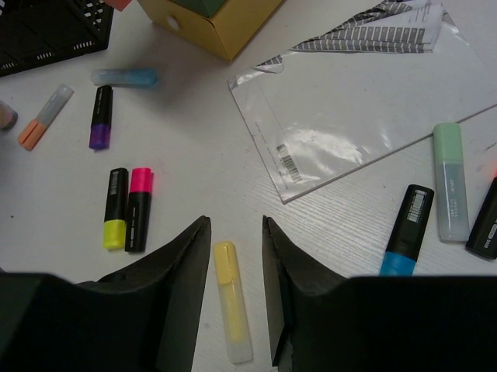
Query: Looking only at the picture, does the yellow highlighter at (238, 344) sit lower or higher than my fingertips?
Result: lower
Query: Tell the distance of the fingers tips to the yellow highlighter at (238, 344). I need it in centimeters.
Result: 19.8
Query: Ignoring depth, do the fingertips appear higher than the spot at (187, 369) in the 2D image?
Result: yes
